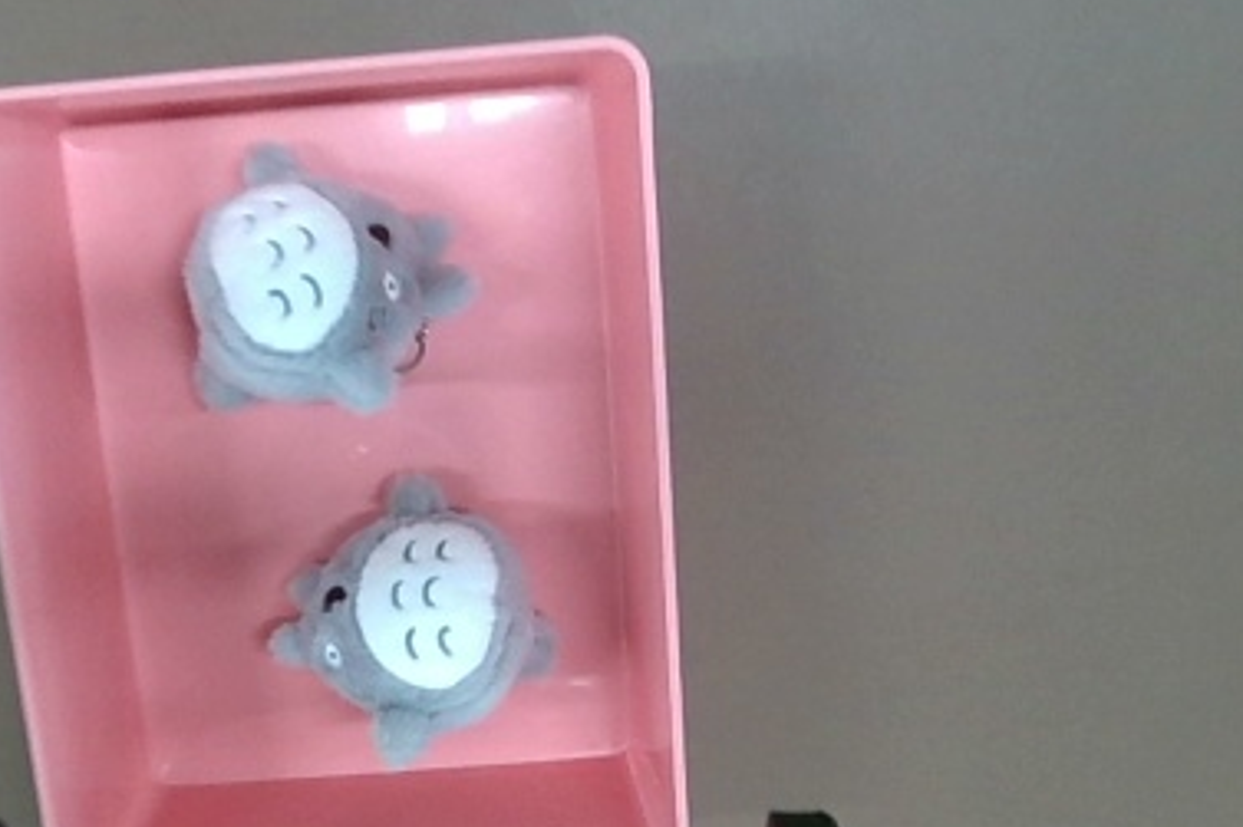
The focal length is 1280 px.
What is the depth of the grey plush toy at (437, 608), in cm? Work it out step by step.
Physical span ≈ 8.6 cm
Endpoints: (350, 696), (504, 542)
Apparent span = √((504 - 350)² + (696 - 542)²) = 218 px
Distance from the camera = focal length × physical span / apparent span = 1280 × 8.6 / 218 = 50.5 cm
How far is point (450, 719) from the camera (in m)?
0.499
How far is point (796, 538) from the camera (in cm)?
55.2
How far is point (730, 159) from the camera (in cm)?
52.1
